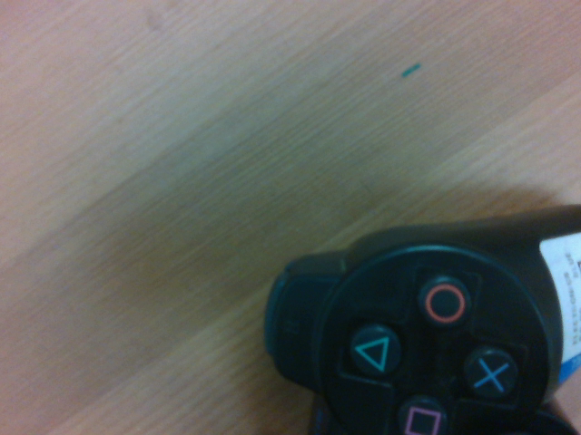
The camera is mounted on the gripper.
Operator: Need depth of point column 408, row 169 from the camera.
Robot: 0.137 m.
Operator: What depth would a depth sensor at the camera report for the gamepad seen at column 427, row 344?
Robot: 0.104 m.
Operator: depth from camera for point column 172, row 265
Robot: 0.136 m.
